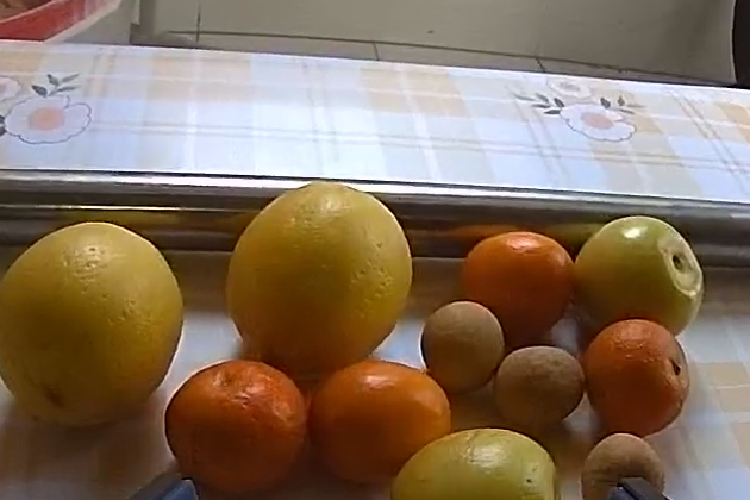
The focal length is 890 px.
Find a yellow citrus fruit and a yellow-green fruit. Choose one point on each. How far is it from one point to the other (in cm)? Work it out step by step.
Yellow citrus fruit: pixel (318, 268), depth ≈ 25.8 cm
Yellow-green fruit: pixel (87, 311), depth ≈ 22.6 cm
Gap in the image plane ≈ 6.0 cm
Depth gap = 25.8 − 22.6 = 3.2 cm
Distance = √(gap in the image plane² + depth gap²) = √(6.0² + 3.2²) = 6.8 cm
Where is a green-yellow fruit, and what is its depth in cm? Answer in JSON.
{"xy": [636, 268], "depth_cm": 29.5}
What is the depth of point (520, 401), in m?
0.274
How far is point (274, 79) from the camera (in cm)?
42.5
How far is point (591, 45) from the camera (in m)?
1.557
